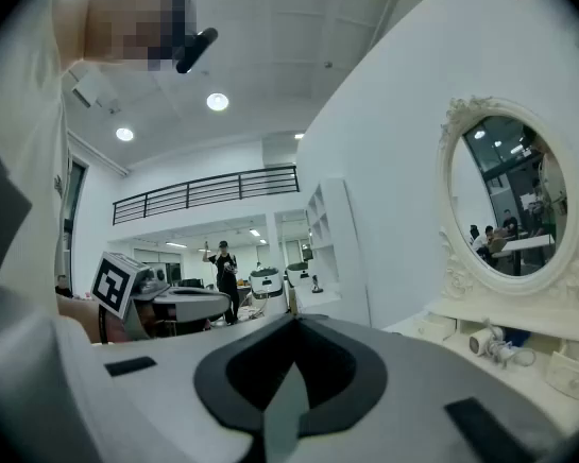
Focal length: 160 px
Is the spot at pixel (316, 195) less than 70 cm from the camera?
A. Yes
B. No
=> B
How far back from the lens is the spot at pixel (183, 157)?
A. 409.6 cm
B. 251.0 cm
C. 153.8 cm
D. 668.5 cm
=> A
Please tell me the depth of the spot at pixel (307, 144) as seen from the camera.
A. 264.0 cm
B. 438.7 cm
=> A
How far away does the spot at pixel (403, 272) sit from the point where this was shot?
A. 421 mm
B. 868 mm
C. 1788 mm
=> B
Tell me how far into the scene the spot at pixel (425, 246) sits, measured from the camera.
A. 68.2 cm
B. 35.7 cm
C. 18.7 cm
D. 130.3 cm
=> A
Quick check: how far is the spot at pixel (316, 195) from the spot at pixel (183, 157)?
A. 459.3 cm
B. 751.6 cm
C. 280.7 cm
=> A
